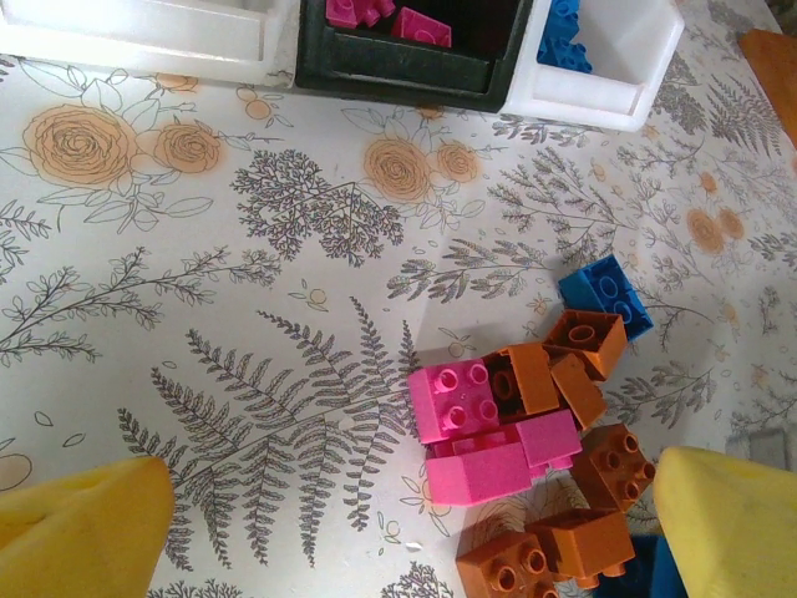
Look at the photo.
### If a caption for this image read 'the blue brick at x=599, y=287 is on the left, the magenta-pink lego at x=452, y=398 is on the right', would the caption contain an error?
yes

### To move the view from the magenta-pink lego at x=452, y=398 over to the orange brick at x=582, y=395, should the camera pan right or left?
right

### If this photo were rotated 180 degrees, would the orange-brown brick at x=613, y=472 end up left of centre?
yes

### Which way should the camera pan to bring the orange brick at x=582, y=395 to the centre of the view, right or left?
right

